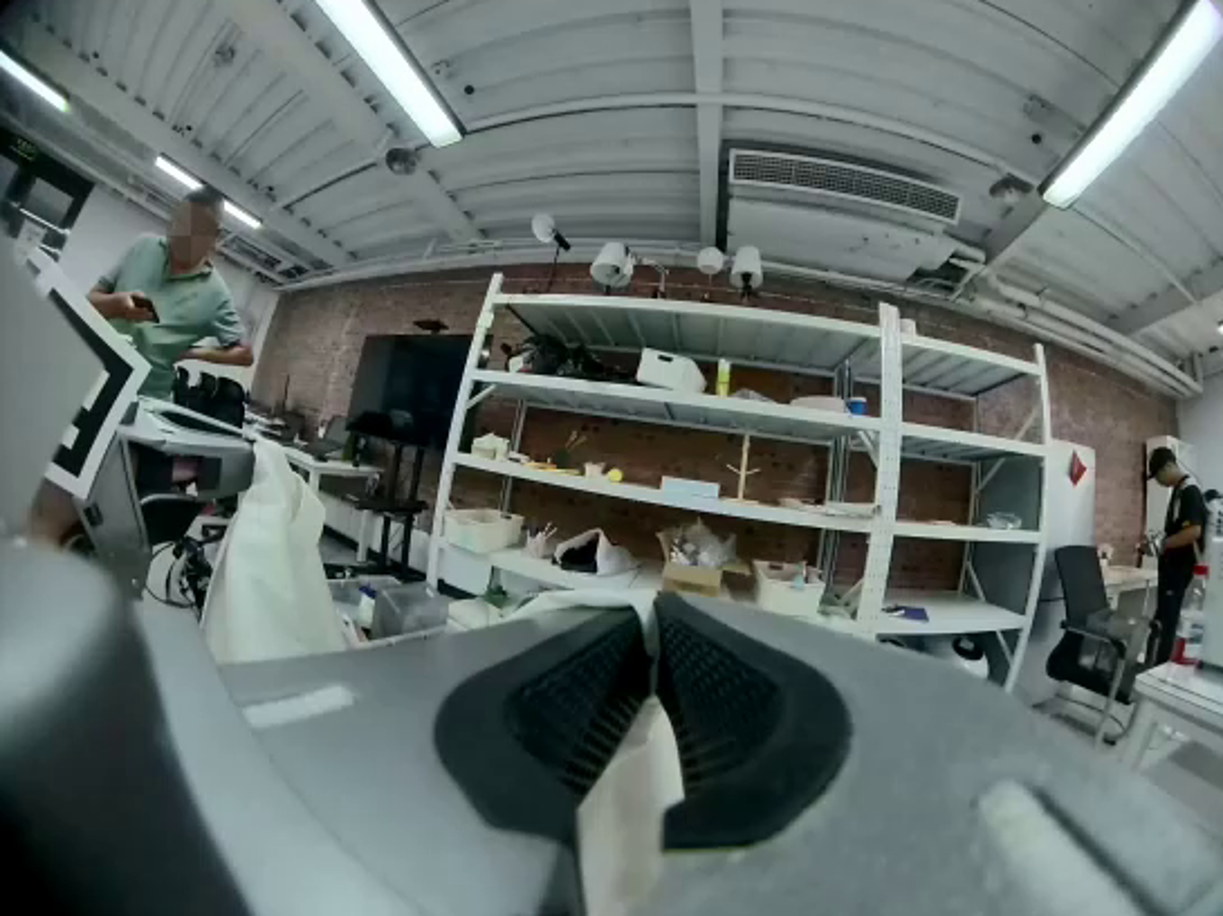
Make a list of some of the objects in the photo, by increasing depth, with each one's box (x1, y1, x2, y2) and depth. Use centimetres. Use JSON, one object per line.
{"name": "white storage box", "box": [754, 559, 826, 615], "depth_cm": 119.4}
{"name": "white metal shelf", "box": [453, 454, 877, 534], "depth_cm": 127.5}
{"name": "white storage box", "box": [444, 510, 523, 555], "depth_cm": 132.5}
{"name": "white metal shelf", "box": [900, 422, 1046, 462], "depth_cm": 138.1}
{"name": "white air conditioner", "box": [729, 148, 960, 231], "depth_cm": 139.8}
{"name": "white storage box", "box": [637, 348, 707, 393], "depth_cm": 143.3}
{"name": "white metal shelf", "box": [902, 335, 1041, 395], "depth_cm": 147.8}
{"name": "white metal shelf", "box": [473, 370, 882, 442], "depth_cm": 163.8}
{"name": "white metal shelf", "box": [494, 294, 882, 375], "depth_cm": 168.0}
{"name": "black television", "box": [348, 335, 471, 449], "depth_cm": 179.9}

